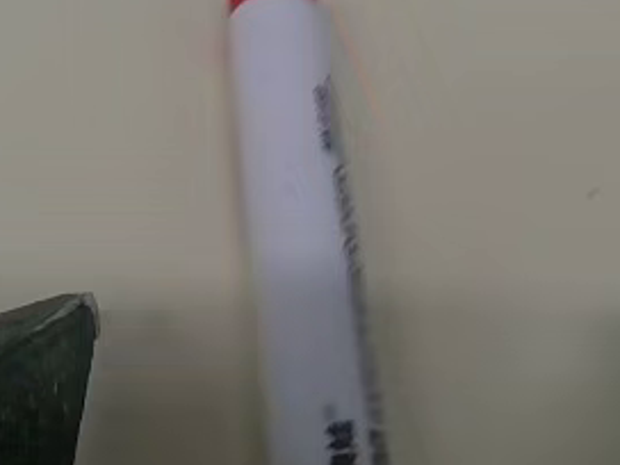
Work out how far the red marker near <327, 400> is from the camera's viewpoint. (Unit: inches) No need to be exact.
4
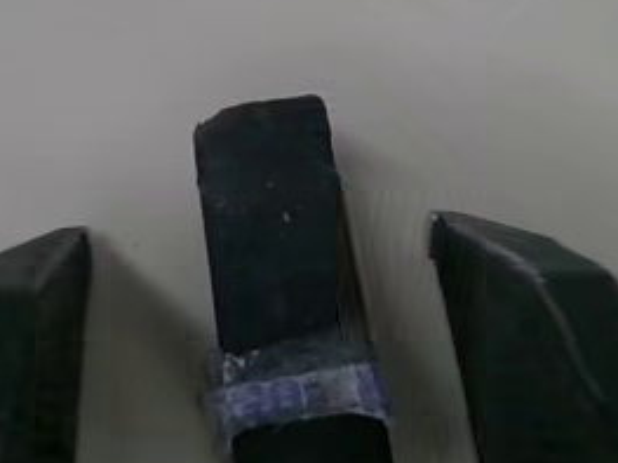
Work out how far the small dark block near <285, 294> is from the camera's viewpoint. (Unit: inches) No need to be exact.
4
